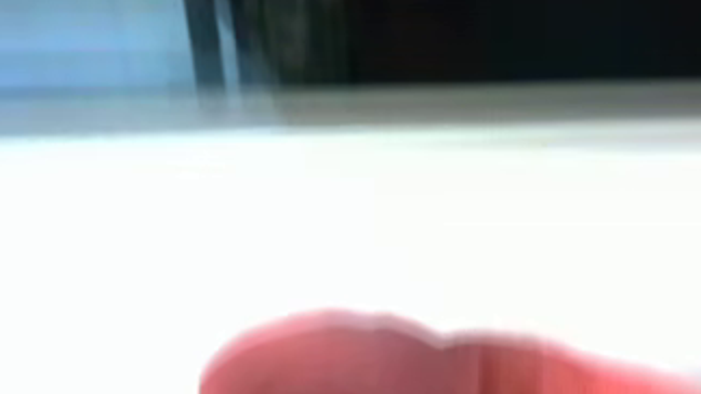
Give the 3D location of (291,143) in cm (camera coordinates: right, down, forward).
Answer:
(-3.5, -3.3, 45.3)

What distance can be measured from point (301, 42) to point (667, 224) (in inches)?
10.84

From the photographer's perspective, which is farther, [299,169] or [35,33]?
[35,33]

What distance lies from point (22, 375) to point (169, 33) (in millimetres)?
248

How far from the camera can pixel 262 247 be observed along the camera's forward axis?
46.1 centimetres

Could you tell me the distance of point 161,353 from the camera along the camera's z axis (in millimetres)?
487

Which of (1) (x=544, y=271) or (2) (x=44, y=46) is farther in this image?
(2) (x=44, y=46)

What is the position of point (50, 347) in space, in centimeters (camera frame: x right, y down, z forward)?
(-19.3, 9.9, 48.6)

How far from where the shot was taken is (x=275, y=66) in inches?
19.79

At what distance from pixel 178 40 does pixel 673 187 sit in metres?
0.344

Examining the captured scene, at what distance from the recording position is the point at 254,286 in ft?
1.537

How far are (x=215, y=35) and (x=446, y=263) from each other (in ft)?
0.719

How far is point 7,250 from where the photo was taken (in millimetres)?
471

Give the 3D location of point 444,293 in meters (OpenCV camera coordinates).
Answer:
(0.064, 0.064, 0.463)

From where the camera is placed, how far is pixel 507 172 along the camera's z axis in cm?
44.0

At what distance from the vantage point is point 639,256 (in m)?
0.447

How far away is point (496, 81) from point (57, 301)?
1.078ft

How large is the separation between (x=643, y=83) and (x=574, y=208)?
12.8cm

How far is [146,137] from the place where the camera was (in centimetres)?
46.6

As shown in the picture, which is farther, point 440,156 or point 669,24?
point 669,24

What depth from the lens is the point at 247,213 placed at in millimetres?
456
